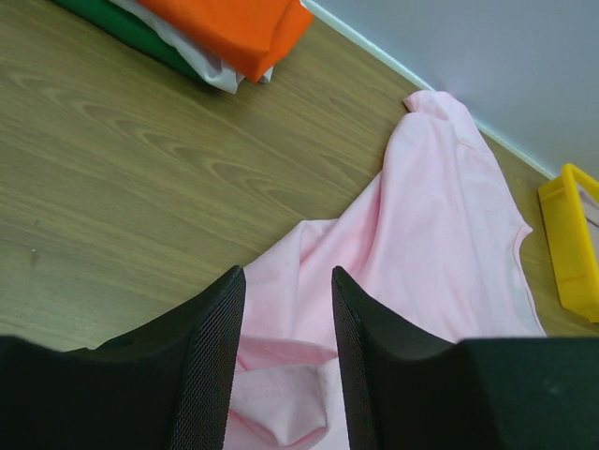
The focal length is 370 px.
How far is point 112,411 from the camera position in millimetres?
52

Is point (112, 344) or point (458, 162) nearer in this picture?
point (112, 344)

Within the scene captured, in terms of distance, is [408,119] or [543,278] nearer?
[408,119]

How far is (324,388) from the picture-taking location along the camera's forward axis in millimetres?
200

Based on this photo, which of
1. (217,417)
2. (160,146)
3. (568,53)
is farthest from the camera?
(568,53)

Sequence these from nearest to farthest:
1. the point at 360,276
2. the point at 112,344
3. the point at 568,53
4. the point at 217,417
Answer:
the point at 112,344
the point at 217,417
the point at 360,276
the point at 568,53

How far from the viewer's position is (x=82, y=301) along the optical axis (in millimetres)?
246

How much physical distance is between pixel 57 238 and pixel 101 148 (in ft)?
0.268

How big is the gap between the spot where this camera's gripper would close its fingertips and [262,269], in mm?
148

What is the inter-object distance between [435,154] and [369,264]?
222mm

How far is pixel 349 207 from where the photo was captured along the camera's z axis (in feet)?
1.293

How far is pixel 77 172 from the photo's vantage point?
0.276 meters

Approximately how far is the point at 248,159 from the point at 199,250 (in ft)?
0.354

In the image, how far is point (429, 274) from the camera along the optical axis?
1.376 feet

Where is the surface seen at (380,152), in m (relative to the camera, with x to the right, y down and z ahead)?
(0.099, -0.097, 0.463)

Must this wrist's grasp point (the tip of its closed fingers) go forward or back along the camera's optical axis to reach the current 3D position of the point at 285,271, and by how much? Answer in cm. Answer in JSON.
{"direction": "forward", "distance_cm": 14.8}

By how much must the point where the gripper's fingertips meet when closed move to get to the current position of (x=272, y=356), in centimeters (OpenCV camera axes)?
(-1.2, 6.2, 8.2)

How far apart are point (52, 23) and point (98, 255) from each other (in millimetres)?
214

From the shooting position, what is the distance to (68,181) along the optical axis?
27.0 cm

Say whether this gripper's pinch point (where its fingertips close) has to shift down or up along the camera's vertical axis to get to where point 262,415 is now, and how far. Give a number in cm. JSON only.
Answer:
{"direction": "down", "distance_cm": 8.4}

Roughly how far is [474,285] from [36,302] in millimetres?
442

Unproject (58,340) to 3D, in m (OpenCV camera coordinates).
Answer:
(-0.155, 0.071, 0.231)

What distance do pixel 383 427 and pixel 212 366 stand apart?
4.7cm

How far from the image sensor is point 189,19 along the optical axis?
0.291 meters

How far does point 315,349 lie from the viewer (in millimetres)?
218

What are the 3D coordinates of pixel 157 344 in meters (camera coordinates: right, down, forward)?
(-0.029, 0.023, 0.073)

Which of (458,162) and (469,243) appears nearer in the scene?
(469,243)
